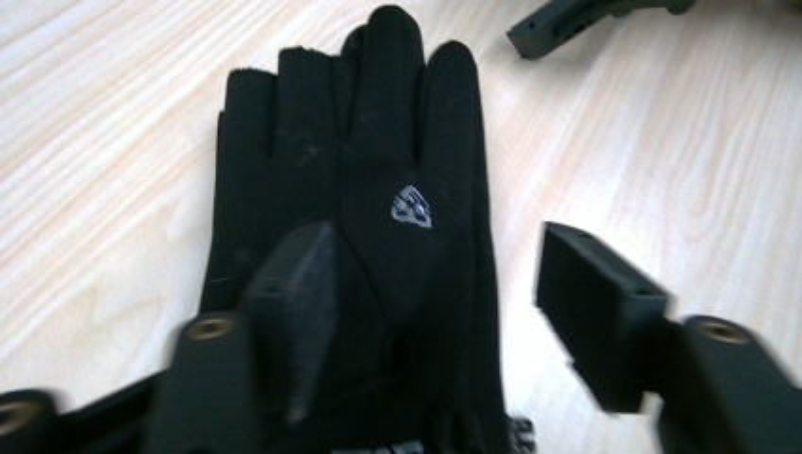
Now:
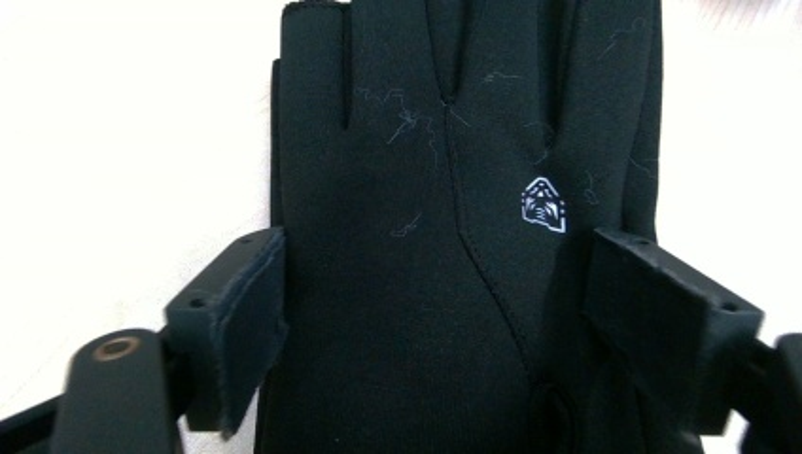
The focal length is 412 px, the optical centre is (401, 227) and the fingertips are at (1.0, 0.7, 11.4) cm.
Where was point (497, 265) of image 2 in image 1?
[368, 248]
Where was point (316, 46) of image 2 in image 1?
[252, 101]
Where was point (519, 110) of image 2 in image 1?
[391, 146]
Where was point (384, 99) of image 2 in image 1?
[297, 138]
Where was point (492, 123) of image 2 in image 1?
[372, 154]
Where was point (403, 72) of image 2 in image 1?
[312, 120]
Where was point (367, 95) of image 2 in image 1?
[285, 135]
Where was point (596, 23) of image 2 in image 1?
[440, 93]
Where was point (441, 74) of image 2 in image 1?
[338, 122]
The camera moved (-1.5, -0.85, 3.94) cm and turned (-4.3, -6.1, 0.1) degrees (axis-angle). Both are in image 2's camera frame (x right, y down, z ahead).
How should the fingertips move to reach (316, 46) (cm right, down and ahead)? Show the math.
Same point in image 1: (252, 101)
Lens distortion: small
Without the rotation = (252, 101) rotated by (4.3, 6.1, -0.1) degrees = (297, 71)
Shift in y = 71 − 46 = 25 px
Pixels from centre = 71 − 227 = -156 px
Depth = (focal length × move down − pixels from centre × move ahead) / shift = (412 × (-0.85) − (-156) × 3.94) / 25 = (-350.2 − (-614.64)) / 25 = 264.44 / 25 = 10.6 cm
Right of the camera = (x − centre x) × depth / focal length = (316 − 401) × 10.6 / 412 = -2.2 cm
Down from the camera = (y − centre y) × depth / focal length = (46 − 227) × 10.6 / 412 = -4.7 cm
Offset = (right, down, depth) − fingertips = (-2.2, -4.7, 10.6) − (1.0, 0.7, 11.4) = (-3.2, -5.4, -0.8) cm
Is that point where the fingertips would close? no
